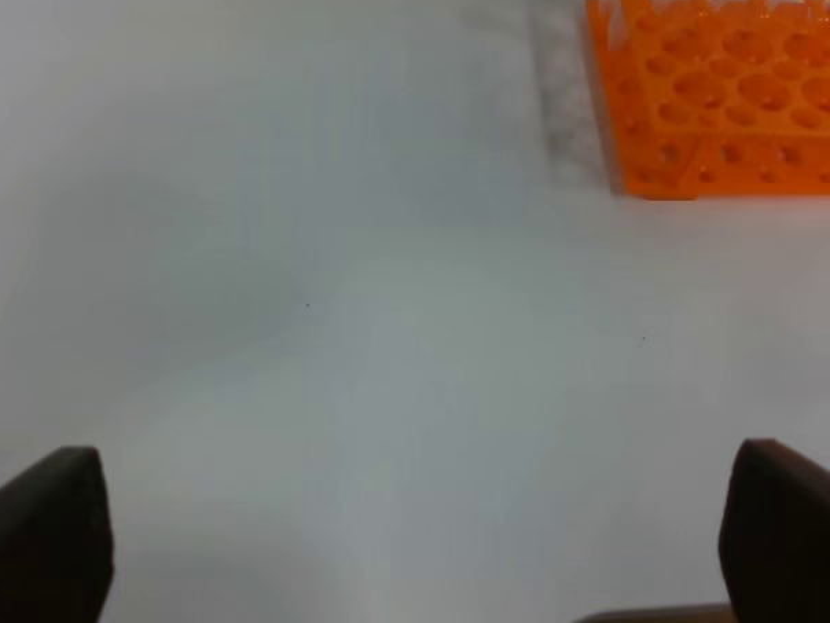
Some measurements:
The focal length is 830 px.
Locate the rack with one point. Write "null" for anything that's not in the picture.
<720, 87>

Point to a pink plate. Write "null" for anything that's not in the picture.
null

